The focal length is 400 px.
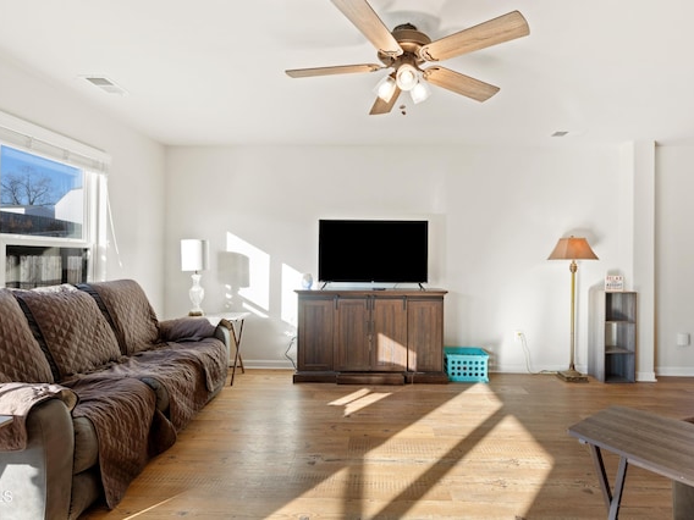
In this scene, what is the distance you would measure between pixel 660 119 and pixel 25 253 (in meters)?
5.14

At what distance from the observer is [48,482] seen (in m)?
1.70

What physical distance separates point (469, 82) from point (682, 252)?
361 cm

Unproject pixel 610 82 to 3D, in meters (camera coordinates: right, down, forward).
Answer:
(1.81, -1.22, 2.65)

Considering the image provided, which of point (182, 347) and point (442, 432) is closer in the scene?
point (442, 432)

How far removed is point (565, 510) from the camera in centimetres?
190

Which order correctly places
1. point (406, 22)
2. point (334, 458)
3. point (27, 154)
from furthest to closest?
1. point (27, 154)
2. point (334, 458)
3. point (406, 22)

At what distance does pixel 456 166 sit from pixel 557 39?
221 cm

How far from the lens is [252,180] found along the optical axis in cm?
450

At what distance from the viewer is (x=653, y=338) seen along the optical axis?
4014 millimetres

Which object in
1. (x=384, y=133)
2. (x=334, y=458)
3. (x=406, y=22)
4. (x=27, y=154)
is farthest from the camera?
(x=384, y=133)

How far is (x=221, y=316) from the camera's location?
3960mm

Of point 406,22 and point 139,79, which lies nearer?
point 406,22

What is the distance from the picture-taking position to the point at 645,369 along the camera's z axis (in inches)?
157

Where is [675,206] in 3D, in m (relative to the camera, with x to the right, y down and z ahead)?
(3.54, -0.57, 4.14)

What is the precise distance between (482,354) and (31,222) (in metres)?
4.02

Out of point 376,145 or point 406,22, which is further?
point 376,145

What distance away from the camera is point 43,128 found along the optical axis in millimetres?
2912

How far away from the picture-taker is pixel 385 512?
192 cm

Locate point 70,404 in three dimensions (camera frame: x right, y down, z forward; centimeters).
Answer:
(-124, 65, 184)

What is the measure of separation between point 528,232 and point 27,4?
14.3 ft

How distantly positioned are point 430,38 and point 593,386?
3.55 meters

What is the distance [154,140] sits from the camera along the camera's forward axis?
14.3 ft
